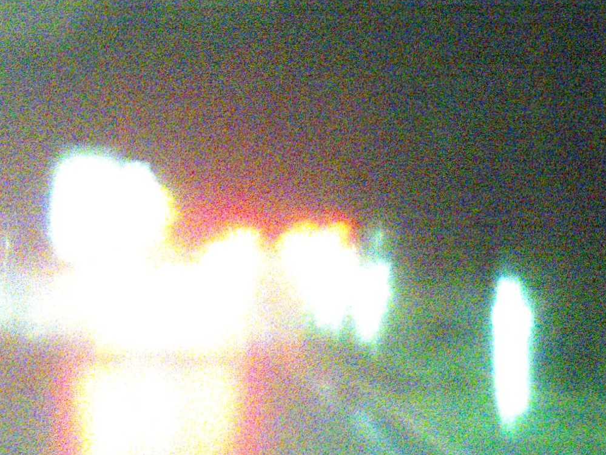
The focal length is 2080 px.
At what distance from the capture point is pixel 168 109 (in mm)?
74936

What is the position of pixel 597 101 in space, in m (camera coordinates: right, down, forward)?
(4.86, -2.07, 34.61)

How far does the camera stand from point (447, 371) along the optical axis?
2243 centimetres

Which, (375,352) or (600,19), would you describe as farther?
(600,19)

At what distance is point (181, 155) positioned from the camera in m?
74.9

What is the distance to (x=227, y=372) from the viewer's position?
2372 centimetres

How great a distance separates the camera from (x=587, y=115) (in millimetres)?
34559

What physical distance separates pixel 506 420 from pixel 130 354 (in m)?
7.94

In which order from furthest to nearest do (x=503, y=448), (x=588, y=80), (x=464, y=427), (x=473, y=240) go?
1. (x=473, y=240)
2. (x=588, y=80)
3. (x=464, y=427)
4. (x=503, y=448)

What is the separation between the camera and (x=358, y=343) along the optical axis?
2895 cm

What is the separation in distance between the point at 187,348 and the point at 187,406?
66cm

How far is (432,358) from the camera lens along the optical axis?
26.1m

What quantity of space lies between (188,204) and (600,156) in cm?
4156

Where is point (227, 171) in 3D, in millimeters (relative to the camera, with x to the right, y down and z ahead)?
(-2724, -2004, 75105)

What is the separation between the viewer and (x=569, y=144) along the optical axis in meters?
39.9

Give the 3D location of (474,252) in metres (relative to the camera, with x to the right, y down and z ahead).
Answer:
(3.39, 0.49, 41.38)

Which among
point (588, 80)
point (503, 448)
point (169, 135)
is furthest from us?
point (169, 135)

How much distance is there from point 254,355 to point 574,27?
12.7 meters

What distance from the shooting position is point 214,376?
23636 mm

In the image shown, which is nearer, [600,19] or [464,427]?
[464,427]

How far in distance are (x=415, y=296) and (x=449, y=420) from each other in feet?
42.6

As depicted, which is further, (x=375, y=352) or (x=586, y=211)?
(x=586, y=211)

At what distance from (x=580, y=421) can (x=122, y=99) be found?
5914 cm
